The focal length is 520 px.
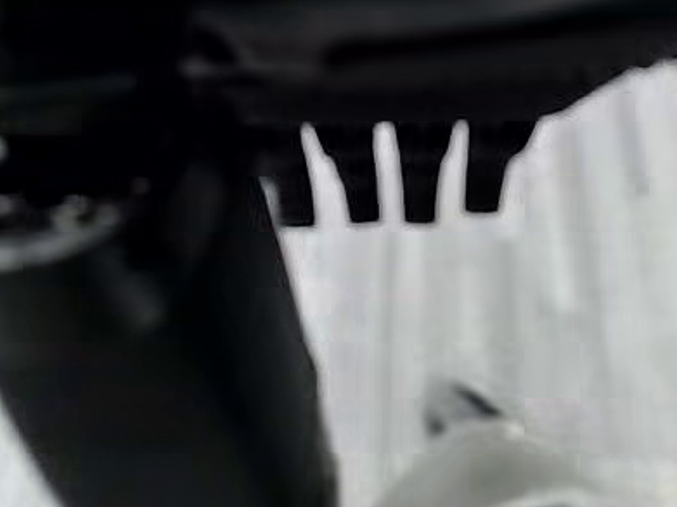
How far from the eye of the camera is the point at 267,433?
83 millimetres

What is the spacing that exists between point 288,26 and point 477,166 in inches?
3.99

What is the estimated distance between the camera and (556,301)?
628 mm

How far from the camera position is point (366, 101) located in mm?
65

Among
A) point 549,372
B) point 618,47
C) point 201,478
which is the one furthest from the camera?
point 549,372

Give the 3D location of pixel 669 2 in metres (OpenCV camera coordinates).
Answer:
(0.034, -0.026, 0.048)

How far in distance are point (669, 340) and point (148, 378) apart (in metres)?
0.676

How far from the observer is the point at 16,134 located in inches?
2.60

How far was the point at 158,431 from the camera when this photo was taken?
7.1cm

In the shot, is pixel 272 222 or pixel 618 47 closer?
pixel 618 47

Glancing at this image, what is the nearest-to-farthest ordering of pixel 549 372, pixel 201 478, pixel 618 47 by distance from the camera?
pixel 618 47
pixel 201 478
pixel 549 372

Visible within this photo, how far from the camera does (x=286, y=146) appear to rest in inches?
4.33

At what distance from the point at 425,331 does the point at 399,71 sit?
0.611 meters

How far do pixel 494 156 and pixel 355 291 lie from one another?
0.556 meters

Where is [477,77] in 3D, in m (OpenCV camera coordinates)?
(0.016, -0.021, 0.059)

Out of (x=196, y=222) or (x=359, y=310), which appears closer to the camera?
(x=196, y=222)

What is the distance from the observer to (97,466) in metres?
0.071

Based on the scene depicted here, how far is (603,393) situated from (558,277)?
14.6 centimetres

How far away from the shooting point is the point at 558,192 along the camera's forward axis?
0.676m

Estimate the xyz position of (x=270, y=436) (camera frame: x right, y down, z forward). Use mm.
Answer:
(-10, 28, 84)

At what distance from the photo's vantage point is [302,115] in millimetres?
70

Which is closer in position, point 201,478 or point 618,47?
point 618,47
